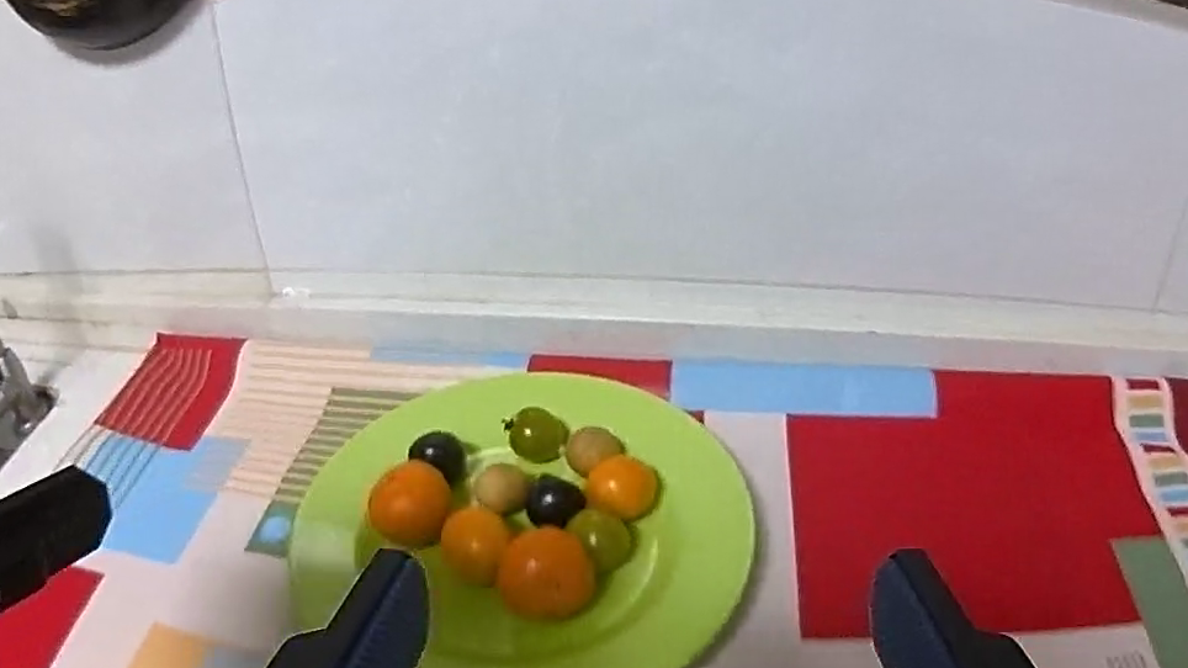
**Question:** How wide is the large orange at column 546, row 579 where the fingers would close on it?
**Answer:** 4.0 centimeters

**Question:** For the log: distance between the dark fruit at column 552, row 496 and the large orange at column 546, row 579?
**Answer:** 5.5 centimeters

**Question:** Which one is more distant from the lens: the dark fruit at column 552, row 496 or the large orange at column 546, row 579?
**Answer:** the dark fruit

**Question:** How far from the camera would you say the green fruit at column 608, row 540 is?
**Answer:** 33.1 centimeters

